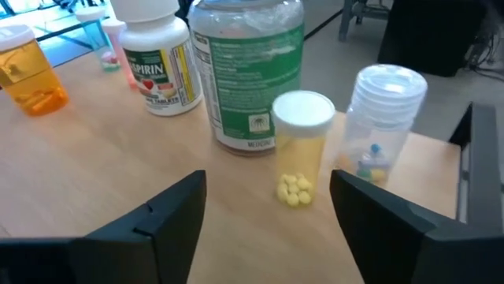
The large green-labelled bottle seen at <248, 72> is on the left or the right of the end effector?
I'm going with left.

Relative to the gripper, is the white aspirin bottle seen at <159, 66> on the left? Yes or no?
Yes.

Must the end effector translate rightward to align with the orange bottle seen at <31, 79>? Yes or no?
No.

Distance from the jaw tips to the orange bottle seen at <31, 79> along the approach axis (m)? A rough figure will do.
Roughly 0.12 m.

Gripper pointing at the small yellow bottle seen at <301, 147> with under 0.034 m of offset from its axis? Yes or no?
Yes.

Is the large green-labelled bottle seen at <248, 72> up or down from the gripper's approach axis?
Move up.

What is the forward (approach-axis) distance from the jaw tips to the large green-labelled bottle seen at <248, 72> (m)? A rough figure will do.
0.04 m ahead.

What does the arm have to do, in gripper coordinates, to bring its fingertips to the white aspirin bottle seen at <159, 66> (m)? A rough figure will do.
The gripper should go 0.08 m left, 0.04 m up and 0.09 m forward.

